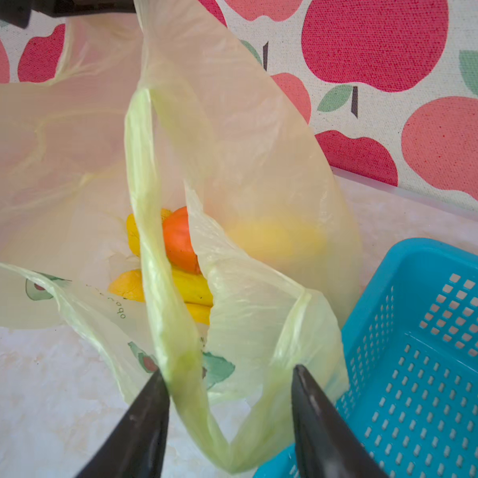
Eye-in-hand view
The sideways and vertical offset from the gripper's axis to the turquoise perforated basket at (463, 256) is 20.2 cm right and 3.6 cm down.
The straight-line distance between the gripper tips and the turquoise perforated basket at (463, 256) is 24.2 cm.
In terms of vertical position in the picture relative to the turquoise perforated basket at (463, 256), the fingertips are further down.
